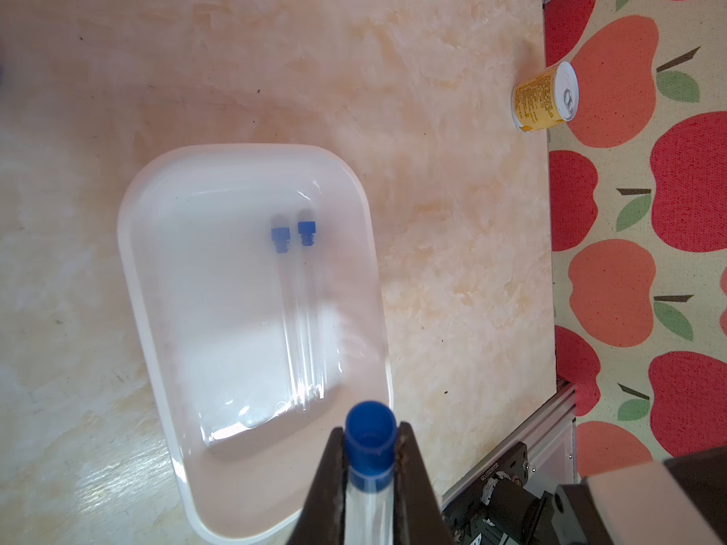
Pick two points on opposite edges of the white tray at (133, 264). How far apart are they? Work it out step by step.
Physical size ≈ 16.3 cm
Edges: (146, 362), (383, 308)
Size in the image = √((383 − 146)² + (362 − 308)²) = 243 px
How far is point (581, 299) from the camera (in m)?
0.608
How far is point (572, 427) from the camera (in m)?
0.645
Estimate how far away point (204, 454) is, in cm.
24.2
